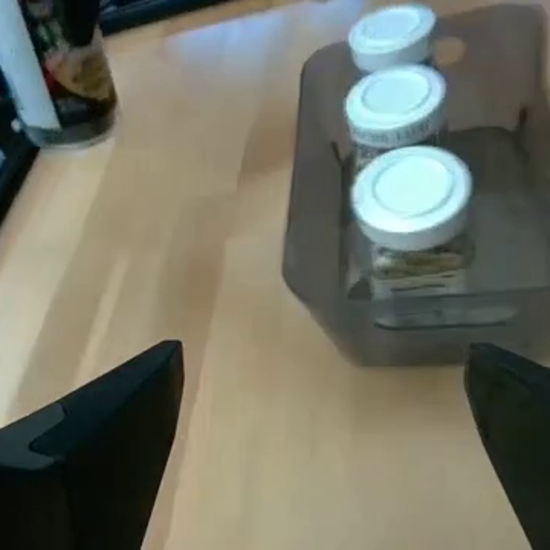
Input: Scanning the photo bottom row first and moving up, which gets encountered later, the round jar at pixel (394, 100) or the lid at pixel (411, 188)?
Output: the round jar
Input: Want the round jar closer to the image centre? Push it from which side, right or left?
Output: right
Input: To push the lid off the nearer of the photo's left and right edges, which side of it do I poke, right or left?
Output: left
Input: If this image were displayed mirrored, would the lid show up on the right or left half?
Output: left
